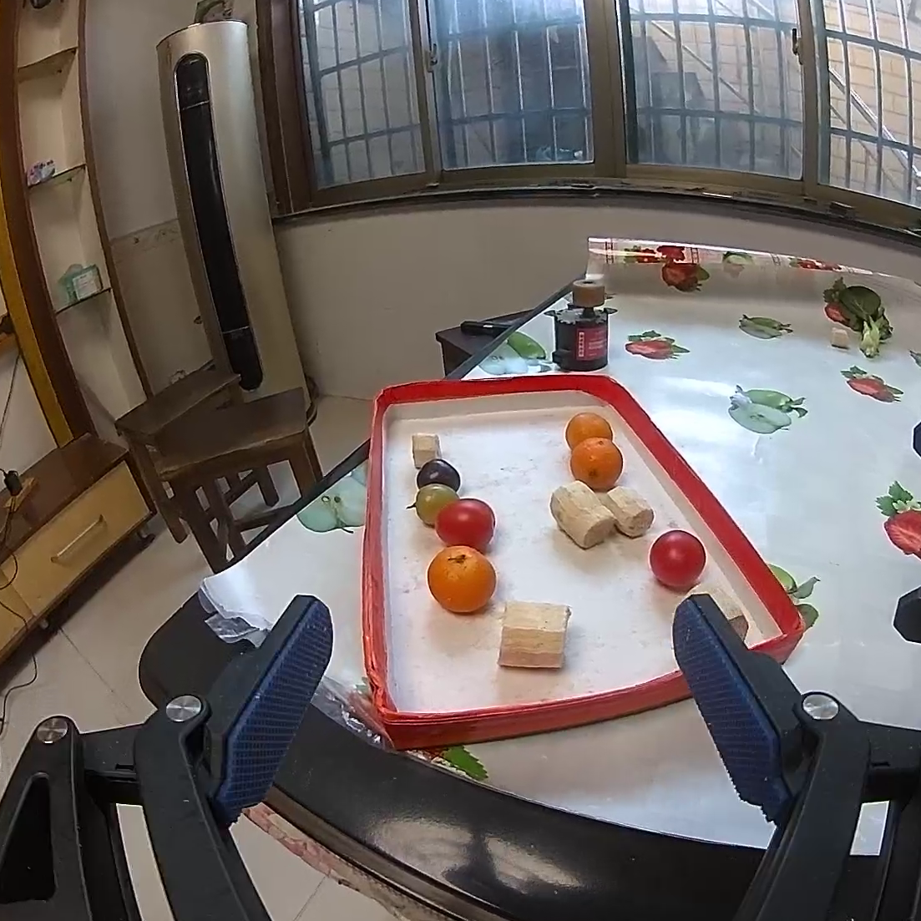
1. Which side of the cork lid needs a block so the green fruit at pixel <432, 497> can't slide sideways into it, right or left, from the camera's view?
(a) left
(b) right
a
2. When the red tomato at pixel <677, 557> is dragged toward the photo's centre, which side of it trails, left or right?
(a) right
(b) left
a
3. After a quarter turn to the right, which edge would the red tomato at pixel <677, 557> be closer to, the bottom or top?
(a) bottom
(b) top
a
